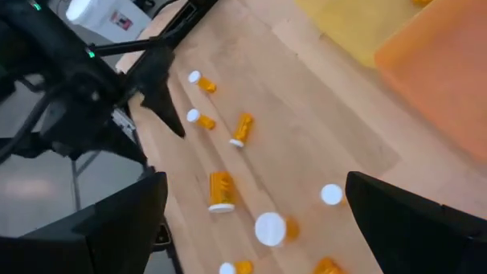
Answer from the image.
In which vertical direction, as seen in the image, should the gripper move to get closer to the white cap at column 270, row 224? down
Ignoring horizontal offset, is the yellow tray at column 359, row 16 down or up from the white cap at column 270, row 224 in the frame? up
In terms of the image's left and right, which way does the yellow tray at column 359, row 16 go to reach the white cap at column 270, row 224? left
